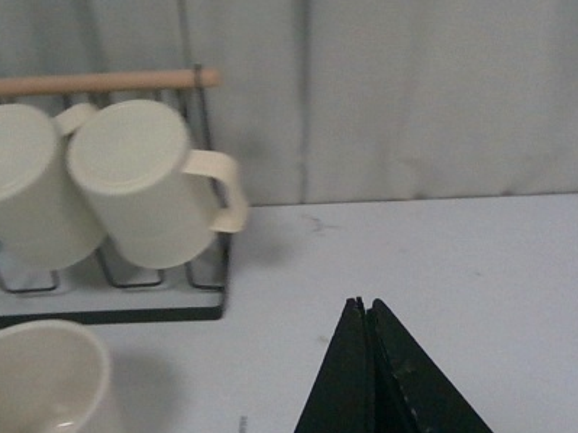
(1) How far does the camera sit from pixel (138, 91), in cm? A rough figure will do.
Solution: 41 cm
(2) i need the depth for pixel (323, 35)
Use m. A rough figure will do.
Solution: 0.43 m
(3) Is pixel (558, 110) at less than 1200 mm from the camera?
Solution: Yes
